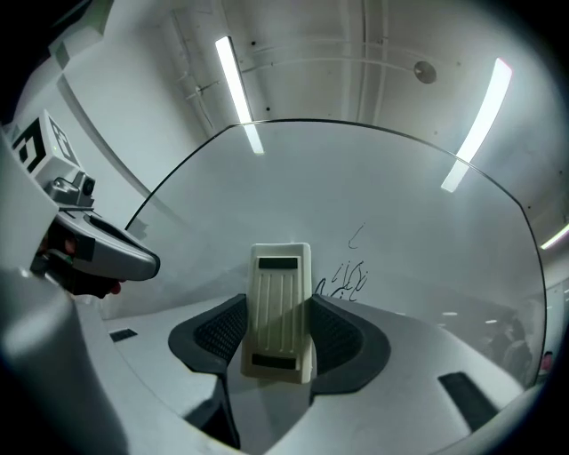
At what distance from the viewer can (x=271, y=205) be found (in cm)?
17.9

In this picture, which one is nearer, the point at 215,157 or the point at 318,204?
the point at 318,204

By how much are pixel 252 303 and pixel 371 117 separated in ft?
7.726

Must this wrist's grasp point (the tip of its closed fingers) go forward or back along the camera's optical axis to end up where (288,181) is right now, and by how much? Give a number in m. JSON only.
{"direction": "forward", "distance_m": 0.090}

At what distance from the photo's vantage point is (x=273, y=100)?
1713mm

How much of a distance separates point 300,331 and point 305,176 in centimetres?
19.4

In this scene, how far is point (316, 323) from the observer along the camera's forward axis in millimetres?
88

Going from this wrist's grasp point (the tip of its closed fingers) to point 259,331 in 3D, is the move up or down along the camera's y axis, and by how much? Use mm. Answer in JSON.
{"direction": "down", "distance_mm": 37}

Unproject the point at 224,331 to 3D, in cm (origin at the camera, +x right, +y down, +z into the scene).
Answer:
(-3.9, 7.0, 7.0)

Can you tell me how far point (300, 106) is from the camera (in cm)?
168.9

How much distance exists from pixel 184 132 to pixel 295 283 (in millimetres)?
3106

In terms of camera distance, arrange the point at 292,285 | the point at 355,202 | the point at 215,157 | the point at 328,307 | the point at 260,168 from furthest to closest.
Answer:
1. the point at 215,157
2. the point at 260,168
3. the point at 355,202
4. the point at 292,285
5. the point at 328,307

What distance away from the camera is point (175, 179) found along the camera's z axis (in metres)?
0.283

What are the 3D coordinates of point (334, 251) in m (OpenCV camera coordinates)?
(0.053, 0.027, 0.135)

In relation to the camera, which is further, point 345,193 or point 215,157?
point 215,157

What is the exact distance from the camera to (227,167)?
25.0 centimetres

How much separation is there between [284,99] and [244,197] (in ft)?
7.966

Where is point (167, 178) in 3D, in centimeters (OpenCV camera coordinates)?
(-34.1, -13.9, 30.9)

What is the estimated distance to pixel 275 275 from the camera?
10.5cm

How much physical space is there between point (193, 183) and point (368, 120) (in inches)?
89.71

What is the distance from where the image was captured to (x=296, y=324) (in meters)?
0.094

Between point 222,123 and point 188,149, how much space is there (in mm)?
833

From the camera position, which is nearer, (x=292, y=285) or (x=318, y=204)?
(x=292, y=285)

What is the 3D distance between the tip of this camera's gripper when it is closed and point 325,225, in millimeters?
89

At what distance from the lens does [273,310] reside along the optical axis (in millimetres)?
97

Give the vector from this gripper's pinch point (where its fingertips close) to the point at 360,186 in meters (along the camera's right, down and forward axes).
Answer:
(0.116, -0.109, 0.067)

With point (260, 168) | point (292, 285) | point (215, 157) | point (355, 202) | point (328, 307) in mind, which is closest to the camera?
point (328, 307)
